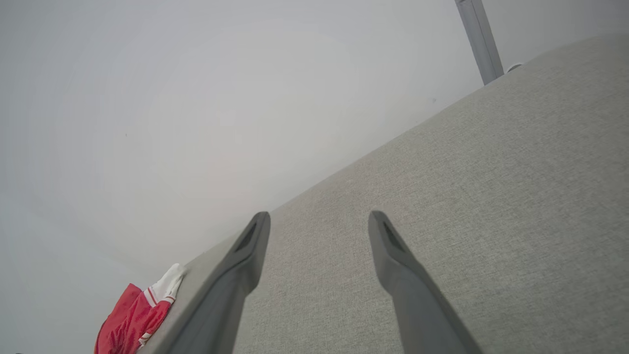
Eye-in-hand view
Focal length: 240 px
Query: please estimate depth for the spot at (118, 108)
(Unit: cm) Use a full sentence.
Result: The spot at (118, 108) lies at roughly 59.1 cm from the camera.
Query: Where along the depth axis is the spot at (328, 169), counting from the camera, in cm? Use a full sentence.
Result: The spot at (328, 169) has a depth from the camera of 65.1 cm.
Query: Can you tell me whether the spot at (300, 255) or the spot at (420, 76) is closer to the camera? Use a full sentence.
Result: The spot at (300, 255) and the spot at (420, 76) differ in depth, and the closer of them is the spot at (300, 255).
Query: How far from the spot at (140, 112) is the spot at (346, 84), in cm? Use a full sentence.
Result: The actual distance between the spot at (346, 84) and the spot at (140, 112) is close to 50.6 cm.
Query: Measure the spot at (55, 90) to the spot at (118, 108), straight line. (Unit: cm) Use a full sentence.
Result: The distance from the spot at (55, 90) to the spot at (118, 108) is 16.1 cm.
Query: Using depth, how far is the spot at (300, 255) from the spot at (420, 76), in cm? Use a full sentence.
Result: The vector from the spot at (300, 255) to the spot at (420, 76) has a length of 45.2 cm.
